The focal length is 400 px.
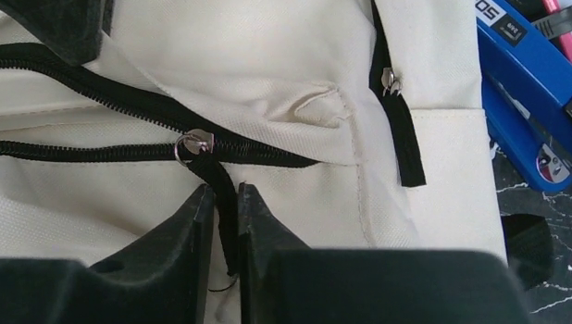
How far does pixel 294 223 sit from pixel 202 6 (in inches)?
4.13

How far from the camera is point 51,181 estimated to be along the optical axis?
141 mm

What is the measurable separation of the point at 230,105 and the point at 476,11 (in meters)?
0.144

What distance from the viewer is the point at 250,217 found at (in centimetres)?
10.6

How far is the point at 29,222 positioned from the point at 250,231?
85 millimetres

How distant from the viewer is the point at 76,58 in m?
0.132

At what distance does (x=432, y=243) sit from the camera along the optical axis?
0.201 meters

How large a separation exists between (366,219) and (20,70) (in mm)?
154

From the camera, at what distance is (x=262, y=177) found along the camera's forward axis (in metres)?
0.172

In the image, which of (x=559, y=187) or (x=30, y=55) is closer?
(x=30, y=55)

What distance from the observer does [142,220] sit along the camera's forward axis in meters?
0.152

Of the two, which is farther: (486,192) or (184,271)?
(486,192)

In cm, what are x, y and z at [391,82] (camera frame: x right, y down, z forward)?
(5.0, -3.8, 19.6)

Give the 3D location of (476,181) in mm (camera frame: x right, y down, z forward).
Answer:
(95, 10, 213)

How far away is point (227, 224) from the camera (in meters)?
0.161

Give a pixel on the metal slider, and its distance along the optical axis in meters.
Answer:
[195,145], 0.158 meters

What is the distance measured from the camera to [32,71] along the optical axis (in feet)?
0.466

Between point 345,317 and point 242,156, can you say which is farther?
point 242,156

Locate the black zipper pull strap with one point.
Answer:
(220, 179)

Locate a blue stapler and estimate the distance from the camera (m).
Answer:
(522, 104), 0.237 m
